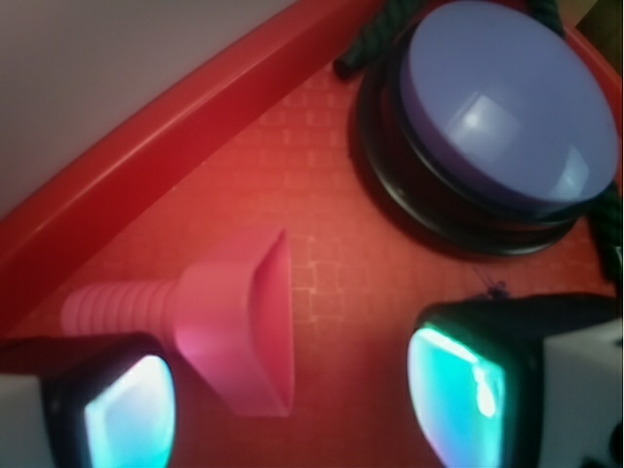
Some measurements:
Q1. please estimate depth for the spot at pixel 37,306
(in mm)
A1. The spot at pixel 37,306 sits about 92 mm away.

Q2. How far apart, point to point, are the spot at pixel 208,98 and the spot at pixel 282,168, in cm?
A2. Around 3.1 cm.

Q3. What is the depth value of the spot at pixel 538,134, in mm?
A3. Close to 80 mm.

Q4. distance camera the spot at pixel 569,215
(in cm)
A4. That's 8.5 cm.

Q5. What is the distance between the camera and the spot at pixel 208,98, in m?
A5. 0.095 m, roughly.

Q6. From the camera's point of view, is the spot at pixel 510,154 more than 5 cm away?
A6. yep

